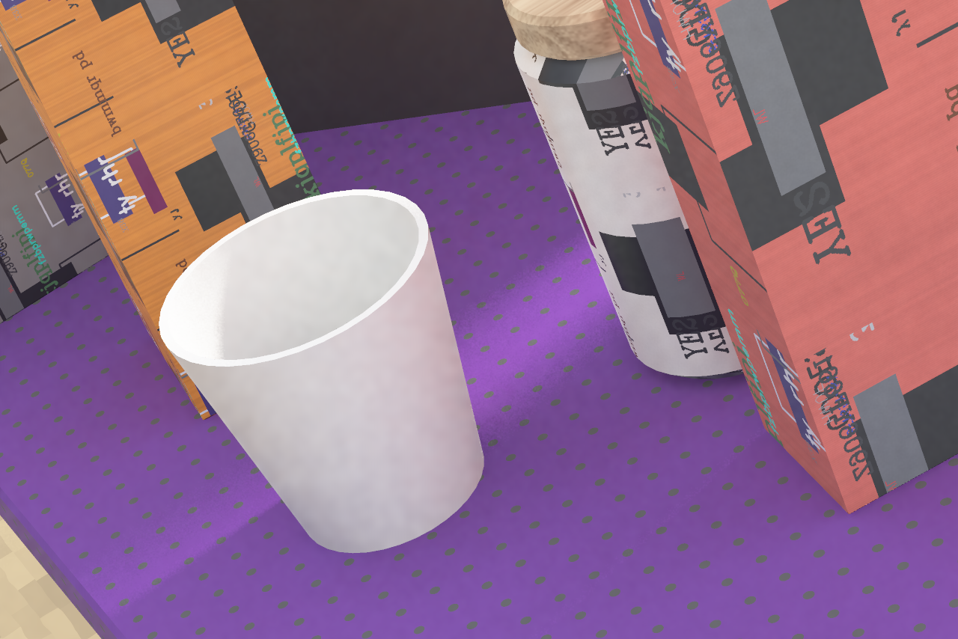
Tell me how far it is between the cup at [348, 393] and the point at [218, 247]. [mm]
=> That's roughly 81 mm.
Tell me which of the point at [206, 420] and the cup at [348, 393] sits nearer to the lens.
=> The cup at [348, 393] is the nearer one.
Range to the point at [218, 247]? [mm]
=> It's 909 mm away.
